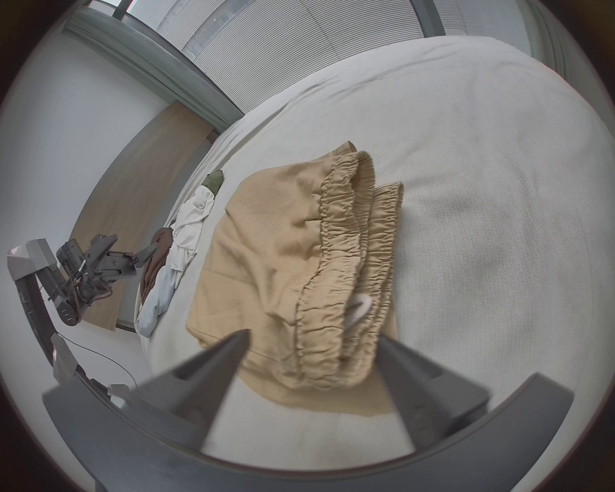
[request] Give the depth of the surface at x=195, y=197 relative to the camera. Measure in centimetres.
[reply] approximately 40.7 centimetres
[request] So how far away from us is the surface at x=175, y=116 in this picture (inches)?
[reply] approximately 30.8 inches
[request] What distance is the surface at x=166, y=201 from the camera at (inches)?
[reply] approximately 31.2 inches
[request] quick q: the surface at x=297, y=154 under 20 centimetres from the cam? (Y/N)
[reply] N
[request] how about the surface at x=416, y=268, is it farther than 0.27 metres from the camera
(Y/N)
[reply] N
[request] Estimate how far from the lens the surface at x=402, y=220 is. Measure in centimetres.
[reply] approximately 13.0 centimetres
